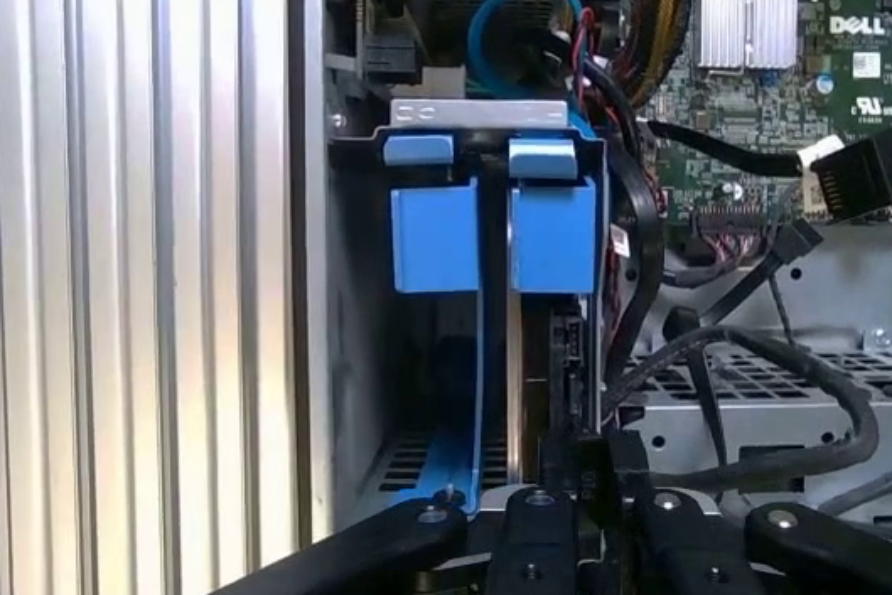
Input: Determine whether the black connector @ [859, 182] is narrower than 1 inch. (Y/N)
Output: Y
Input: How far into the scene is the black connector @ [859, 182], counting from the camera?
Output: The depth is 130 millimeters.
